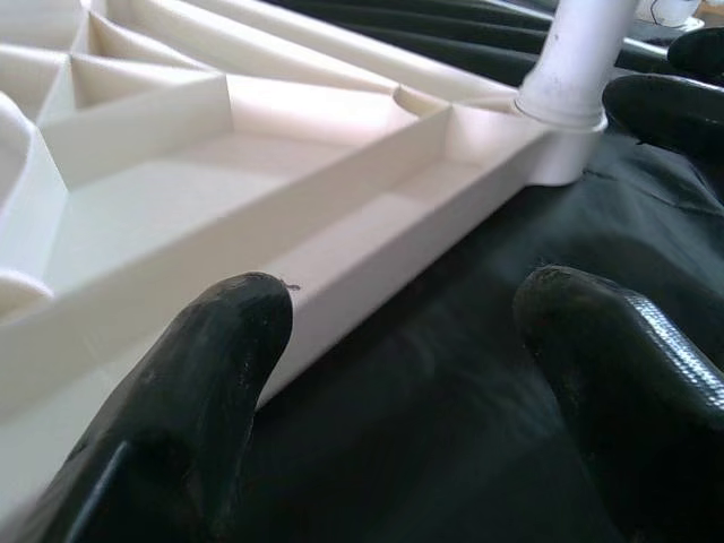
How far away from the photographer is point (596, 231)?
243 mm

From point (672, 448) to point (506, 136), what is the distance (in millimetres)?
226

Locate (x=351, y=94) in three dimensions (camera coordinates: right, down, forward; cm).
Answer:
(-0.8, -9.8, 25.5)

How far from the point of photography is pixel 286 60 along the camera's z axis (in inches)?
12.46

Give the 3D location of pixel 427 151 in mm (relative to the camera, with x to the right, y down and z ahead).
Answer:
(34, -66, 255)

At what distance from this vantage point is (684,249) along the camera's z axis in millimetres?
235

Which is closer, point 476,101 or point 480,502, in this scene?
point 480,502

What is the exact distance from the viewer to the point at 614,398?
7.0 cm

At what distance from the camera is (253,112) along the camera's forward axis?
0.27 m

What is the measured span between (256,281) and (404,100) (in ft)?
0.71

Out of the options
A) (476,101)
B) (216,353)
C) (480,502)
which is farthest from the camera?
(476,101)

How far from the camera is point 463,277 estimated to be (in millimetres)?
209

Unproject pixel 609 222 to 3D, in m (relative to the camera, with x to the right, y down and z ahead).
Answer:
(0.133, -0.026, 0.250)

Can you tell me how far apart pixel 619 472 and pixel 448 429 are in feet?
0.27

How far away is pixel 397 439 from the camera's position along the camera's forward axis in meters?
0.14

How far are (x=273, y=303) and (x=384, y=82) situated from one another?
0.23 m

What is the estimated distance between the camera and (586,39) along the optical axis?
23.2 centimetres

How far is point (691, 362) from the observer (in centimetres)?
6.4

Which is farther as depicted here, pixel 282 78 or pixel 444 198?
pixel 282 78

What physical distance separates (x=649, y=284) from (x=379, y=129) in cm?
16.1

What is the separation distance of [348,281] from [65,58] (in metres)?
0.22

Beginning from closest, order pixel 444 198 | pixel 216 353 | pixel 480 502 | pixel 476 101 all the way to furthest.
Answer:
pixel 216 353 → pixel 480 502 → pixel 444 198 → pixel 476 101

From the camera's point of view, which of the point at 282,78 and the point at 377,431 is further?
the point at 282,78
